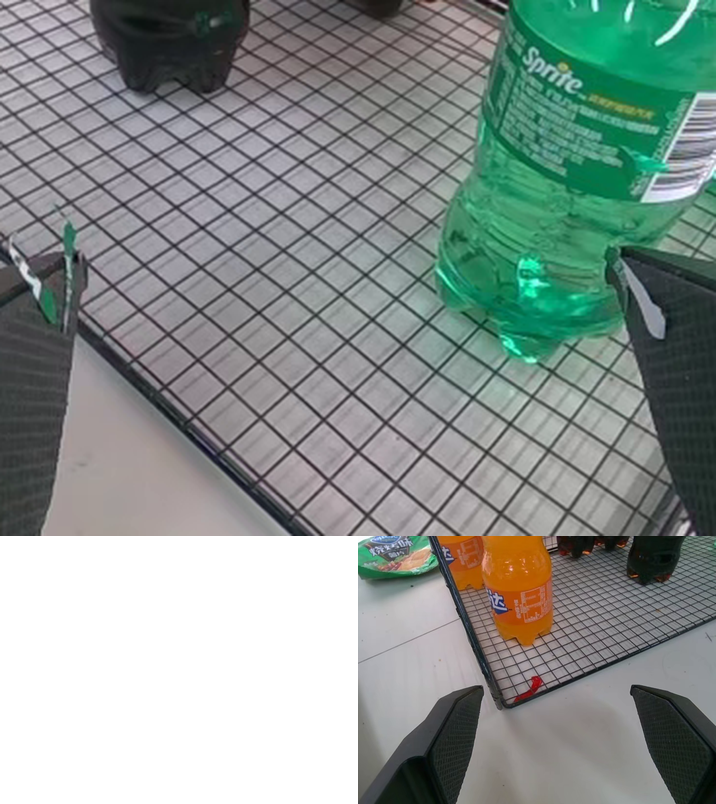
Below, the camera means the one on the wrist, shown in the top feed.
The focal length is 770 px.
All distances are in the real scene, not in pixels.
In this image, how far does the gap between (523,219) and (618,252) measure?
0.107m

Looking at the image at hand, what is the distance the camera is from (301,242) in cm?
26.0

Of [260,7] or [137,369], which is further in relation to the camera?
[260,7]

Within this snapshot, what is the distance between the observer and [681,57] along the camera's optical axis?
0.539ft

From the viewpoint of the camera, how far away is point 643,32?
16.4 cm

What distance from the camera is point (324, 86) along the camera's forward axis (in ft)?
1.046

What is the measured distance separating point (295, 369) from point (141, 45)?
5.16 inches

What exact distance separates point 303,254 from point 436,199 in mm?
59

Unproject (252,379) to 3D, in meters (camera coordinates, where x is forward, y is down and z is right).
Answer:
(0.223, 0.032, -0.031)

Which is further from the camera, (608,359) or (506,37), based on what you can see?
(608,359)

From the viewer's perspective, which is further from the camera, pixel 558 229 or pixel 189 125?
pixel 189 125

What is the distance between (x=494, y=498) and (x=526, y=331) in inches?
1.99

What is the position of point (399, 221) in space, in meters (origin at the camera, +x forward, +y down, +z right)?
(0.276, -0.017, 0.014)

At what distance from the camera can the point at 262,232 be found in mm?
260

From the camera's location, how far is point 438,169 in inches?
11.73

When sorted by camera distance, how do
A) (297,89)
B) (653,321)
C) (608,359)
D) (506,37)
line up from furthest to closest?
1. (297,89)
2. (608,359)
3. (506,37)
4. (653,321)

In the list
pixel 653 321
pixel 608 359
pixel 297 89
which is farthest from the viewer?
pixel 297 89

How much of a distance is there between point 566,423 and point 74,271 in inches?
6.76

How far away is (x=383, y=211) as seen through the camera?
27.8cm

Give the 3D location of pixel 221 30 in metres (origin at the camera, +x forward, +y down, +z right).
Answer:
(0.280, -0.089, -0.051)

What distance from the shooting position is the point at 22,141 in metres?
0.266

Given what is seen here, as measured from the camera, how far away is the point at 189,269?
24.4 centimetres

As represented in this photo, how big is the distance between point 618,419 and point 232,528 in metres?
0.118
